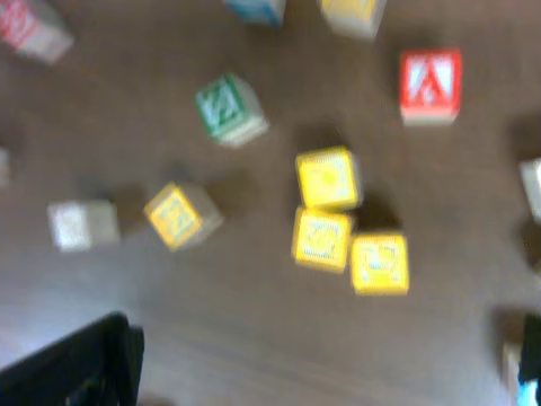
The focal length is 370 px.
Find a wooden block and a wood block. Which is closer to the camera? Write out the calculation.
Wooden block: at (182, 212), depth ≈ 23.9 cm
Wood block: at (379, 253), depth ≈ 20.7 cm
Compare the depths: 20.7 < 23.9
Answer: wood block
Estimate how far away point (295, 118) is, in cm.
24.9
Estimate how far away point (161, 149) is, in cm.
27.7
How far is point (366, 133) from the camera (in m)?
0.237
